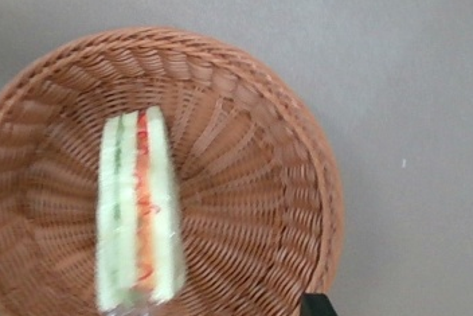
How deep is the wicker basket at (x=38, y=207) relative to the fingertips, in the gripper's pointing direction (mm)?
274 mm.
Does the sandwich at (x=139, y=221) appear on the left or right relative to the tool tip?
Left.
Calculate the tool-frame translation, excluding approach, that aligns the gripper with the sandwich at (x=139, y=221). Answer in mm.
Left: 20 mm / down: 37 mm.
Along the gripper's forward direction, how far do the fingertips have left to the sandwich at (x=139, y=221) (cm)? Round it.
18 cm.
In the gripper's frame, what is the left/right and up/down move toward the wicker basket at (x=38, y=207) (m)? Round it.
Left: 0.11 m / down: 0.06 m.
